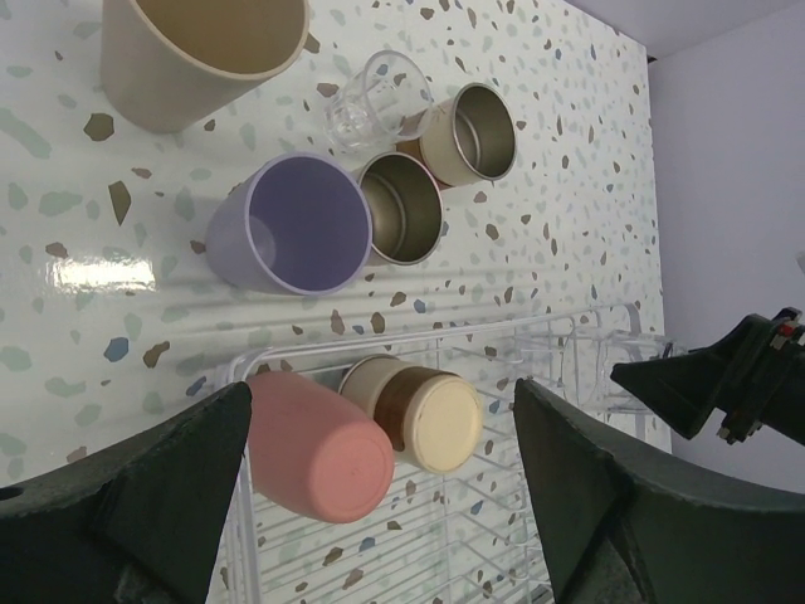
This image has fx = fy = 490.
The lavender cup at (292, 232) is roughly four inches across.
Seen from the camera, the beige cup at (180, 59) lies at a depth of eight inches.
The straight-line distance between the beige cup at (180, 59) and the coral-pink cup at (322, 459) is seven inches.
